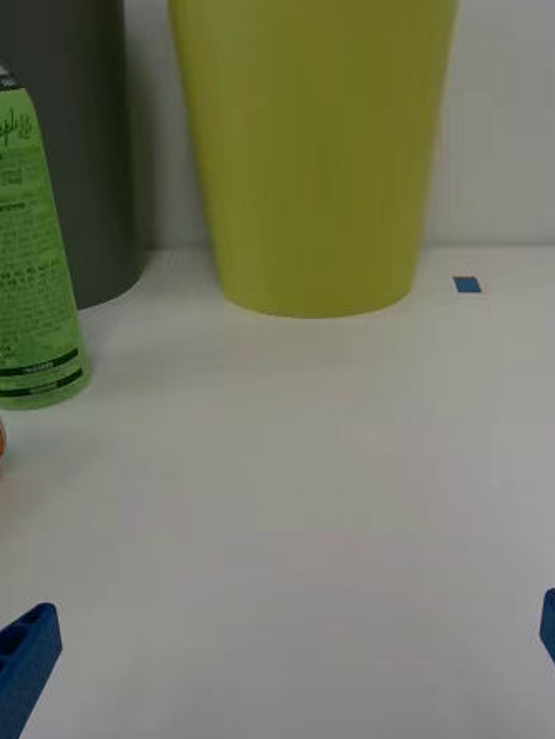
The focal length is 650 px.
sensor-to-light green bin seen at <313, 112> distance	16.2 in
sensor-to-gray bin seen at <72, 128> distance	18.0 in
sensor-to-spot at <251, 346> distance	17.4 in
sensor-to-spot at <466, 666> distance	8.3 in
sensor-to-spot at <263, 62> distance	15.8 in
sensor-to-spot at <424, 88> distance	16.9 in
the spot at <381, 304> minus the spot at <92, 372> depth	3.0 in
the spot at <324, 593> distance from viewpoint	9.6 in
